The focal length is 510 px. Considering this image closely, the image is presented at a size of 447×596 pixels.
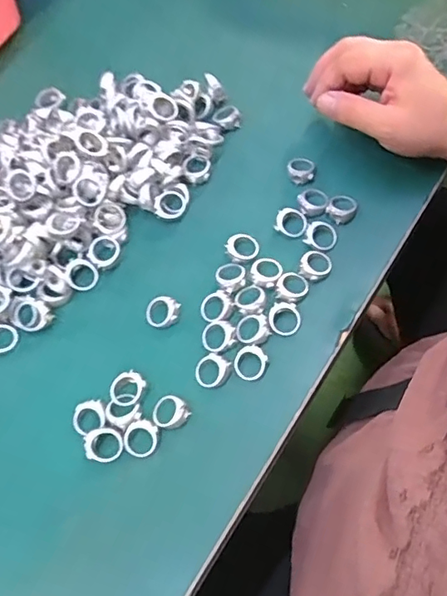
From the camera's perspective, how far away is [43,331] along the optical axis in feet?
1.291

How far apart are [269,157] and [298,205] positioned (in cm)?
5.5

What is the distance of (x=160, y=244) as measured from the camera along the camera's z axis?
404mm

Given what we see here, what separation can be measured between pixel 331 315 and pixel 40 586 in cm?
24.8

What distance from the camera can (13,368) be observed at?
38.9 cm

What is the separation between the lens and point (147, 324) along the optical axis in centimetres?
37.8

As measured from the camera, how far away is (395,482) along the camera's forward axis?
232 millimetres

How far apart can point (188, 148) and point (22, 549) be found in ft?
0.990

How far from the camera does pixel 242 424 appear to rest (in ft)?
1.102

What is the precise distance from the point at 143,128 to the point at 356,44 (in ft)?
0.553

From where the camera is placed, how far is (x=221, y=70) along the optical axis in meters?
0.464

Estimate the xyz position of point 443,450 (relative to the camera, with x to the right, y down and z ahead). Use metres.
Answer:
(0.100, 0.069, 0.210)

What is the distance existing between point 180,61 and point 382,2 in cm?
18.9

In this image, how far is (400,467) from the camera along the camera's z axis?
234 millimetres

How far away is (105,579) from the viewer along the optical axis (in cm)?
32.1

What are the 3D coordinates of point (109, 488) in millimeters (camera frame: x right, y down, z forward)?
(-67, 123, 339)

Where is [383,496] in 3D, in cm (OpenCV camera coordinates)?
(8.3, 10.2, 24.1)

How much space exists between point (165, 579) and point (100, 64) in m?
0.431
